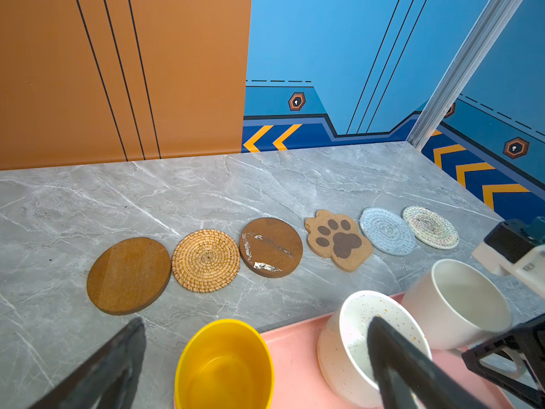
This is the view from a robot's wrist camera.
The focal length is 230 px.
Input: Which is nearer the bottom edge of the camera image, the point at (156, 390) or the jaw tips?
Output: The point at (156, 390) is nearer the bottom of the camera image than the jaw tips.
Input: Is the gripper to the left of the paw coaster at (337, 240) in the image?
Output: Yes
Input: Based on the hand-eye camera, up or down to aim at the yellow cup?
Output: Camera frame says down.
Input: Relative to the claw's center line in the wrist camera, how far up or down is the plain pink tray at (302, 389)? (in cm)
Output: 22.0 centimetres down.
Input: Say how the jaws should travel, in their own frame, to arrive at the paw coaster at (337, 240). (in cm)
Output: It's 15.0 centimetres right, 16.2 centimetres down and 28.1 centimetres forward in the gripper's frame.
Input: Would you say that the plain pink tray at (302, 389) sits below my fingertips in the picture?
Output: Yes.
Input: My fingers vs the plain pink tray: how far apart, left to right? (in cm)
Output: 5.6 centimetres right, roughly.
